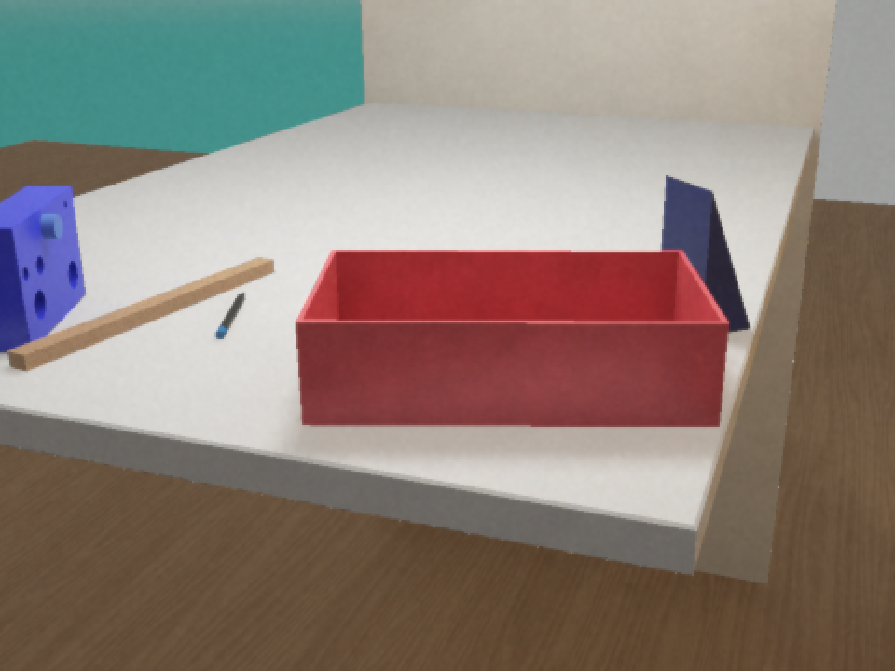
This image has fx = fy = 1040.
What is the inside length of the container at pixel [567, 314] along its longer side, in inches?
10
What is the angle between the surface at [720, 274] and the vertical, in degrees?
0
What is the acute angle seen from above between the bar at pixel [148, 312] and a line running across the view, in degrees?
59
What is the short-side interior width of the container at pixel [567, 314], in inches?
6
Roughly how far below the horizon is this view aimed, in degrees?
21
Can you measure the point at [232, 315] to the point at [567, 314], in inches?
10
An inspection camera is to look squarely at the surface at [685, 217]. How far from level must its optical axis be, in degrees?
0
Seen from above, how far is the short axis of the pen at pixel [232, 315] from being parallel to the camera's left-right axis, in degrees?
0
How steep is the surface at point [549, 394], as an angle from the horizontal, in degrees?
90
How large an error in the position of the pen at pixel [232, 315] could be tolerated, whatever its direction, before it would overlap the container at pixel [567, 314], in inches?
3
